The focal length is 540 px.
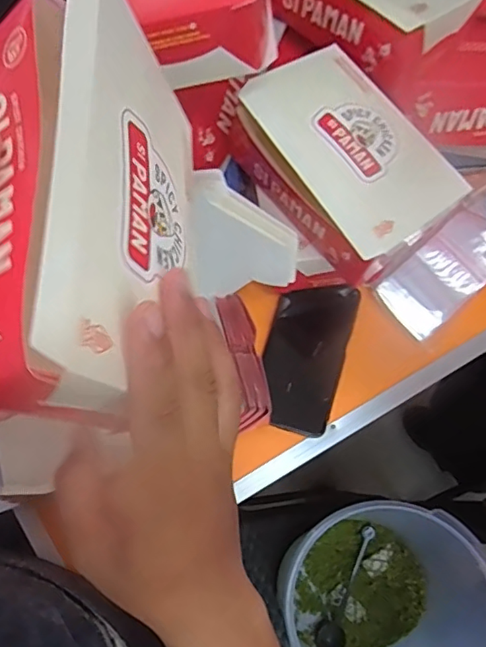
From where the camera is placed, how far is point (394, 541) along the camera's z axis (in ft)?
2.542

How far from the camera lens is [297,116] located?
462mm

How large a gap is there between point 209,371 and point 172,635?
131mm

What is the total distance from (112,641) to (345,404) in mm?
313

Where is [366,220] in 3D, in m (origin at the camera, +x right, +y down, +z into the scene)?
(0.094, -0.077, 0.453)

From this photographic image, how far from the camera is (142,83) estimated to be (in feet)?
0.871

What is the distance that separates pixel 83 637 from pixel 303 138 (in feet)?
1.324

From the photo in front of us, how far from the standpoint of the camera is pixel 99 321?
202 mm

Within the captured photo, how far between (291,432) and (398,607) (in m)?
0.433

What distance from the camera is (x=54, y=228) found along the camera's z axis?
18.7 cm

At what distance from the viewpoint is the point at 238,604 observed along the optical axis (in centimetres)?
25.8

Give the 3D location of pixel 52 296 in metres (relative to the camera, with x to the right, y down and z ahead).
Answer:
(-0.065, -0.009, 0.179)

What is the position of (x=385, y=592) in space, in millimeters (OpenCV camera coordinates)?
(210, 401, 776)

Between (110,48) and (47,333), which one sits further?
(110,48)

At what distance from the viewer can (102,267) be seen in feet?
0.675

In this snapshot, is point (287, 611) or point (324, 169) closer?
point (324, 169)

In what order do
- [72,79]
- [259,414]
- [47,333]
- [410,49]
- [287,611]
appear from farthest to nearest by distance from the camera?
[287,611] > [410,49] > [259,414] > [72,79] > [47,333]

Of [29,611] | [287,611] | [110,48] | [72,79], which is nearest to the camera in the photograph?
[72,79]

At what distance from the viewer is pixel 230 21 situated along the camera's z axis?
377 millimetres

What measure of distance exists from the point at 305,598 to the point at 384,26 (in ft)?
2.379

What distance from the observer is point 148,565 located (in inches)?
8.72

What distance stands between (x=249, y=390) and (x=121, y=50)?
28.2 cm

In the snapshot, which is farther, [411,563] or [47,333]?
[411,563]
